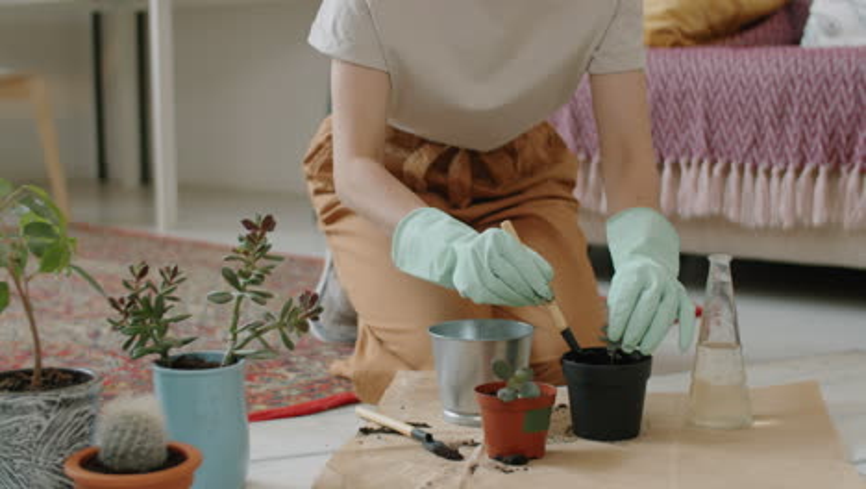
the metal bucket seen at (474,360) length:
0.13 metres
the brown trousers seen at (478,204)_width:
0.38 metres
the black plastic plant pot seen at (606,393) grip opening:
0.10 metres
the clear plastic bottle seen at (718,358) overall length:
0.20 metres
